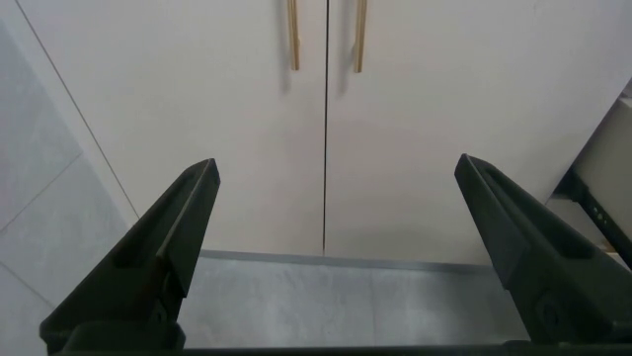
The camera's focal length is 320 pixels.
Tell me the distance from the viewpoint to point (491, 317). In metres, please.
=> 0.719 m
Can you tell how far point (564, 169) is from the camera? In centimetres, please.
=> 50.9 cm
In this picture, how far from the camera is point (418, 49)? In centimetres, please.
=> 39.7 cm
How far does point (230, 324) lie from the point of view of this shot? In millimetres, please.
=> 708 mm
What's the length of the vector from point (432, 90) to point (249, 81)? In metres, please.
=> 0.246 m
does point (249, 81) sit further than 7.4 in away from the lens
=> Yes
